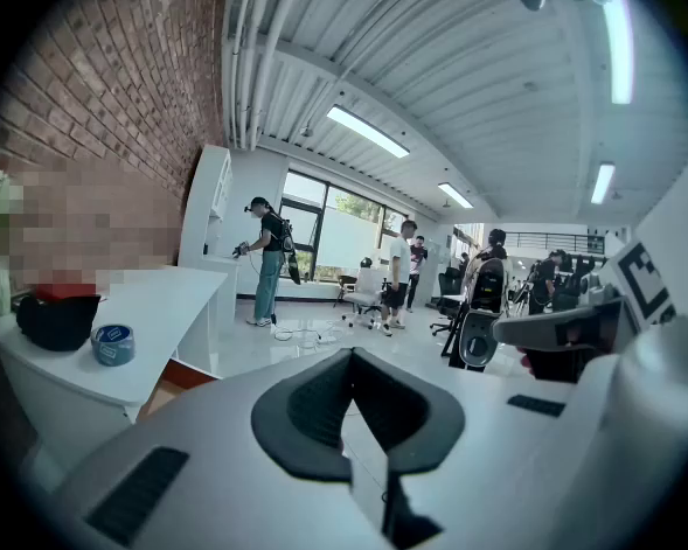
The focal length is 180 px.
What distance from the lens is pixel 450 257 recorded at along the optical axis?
174.27 inches

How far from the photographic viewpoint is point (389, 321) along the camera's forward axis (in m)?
2.643

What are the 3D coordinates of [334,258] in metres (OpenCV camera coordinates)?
(-0.208, -0.360, 3.853)

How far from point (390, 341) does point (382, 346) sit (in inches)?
7.93

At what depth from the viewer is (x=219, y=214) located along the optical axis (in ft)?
5.945

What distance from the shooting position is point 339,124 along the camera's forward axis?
203.1cm

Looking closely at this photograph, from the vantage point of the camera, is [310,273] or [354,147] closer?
[354,147]

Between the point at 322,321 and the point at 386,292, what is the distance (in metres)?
1.027

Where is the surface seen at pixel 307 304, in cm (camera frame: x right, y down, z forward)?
(-69.5, 56.2, 333.9)

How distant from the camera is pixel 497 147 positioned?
1.618 m

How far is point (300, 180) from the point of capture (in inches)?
125.35

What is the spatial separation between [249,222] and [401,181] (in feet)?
10.408

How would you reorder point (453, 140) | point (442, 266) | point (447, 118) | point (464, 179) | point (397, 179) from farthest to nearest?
point (442, 266) → point (397, 179) → point (464, 179) → point (453, 140) → point (447, 118)

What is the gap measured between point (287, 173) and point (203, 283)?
2.966 m

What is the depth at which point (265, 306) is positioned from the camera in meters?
1.987

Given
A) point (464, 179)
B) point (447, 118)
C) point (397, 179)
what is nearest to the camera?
point (447, 118)

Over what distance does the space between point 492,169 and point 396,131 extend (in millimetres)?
1808

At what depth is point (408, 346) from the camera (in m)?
2.102

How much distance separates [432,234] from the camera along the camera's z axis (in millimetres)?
4702

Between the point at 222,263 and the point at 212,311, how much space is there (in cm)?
65.7

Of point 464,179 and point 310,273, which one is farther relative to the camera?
point 310,273

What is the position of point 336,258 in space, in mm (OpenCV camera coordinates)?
(-157, -363, 3880)

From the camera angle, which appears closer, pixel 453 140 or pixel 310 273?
pixel 453 140
